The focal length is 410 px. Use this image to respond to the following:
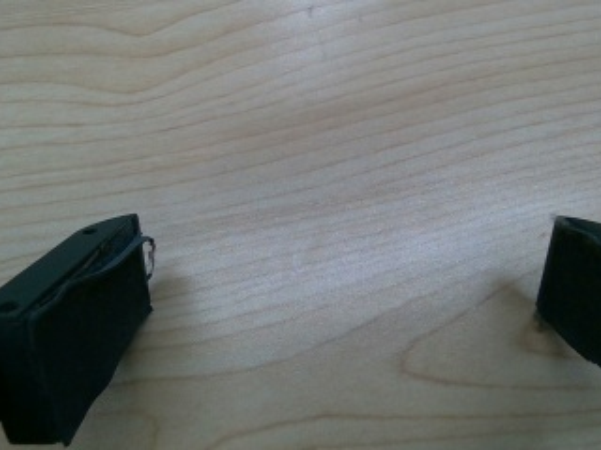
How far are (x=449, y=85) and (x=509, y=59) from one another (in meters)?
0.023

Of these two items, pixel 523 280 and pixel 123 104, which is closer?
pixel 523 280

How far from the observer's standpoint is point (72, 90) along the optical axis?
0.409 feet

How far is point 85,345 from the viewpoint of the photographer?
0.066m

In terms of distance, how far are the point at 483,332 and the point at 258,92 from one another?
0.297 feet

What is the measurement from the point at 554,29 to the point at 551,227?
2.84 inches

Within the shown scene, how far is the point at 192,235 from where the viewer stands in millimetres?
106

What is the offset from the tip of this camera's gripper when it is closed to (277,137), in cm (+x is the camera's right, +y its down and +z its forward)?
(-1.7, -2.7, 0.5)

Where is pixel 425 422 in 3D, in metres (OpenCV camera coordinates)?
(0.027, 0.043, 0.088)

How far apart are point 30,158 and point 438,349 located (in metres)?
0.121

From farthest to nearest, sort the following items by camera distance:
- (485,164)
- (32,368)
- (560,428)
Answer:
(485,164) → (560,428) → (32,368)

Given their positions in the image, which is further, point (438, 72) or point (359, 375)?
point (438, 72)

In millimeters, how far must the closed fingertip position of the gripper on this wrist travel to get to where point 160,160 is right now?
53

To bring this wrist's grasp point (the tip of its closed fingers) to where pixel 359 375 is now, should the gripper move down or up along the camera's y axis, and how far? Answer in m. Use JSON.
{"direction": "down", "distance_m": 0.032}

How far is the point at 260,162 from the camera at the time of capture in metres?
0.114

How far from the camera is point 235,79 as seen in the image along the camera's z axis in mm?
125

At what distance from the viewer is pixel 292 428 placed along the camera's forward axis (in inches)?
3.46

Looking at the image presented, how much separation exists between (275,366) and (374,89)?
0.277ft

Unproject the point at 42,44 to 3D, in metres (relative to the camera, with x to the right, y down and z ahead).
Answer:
(-0.085, -0.060, 0.133)

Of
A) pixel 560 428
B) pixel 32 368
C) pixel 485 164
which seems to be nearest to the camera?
pixel 32 368

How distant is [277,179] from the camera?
0.112 meters

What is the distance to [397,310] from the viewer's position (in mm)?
98

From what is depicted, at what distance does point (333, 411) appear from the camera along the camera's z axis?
8.9 cm

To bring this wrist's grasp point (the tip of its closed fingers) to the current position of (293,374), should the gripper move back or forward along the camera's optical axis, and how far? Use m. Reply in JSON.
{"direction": "back", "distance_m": 0.019}

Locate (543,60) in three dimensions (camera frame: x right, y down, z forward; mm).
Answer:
(76, -52, 127)

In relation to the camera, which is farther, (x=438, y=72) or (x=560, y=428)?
(x=438, y=72)
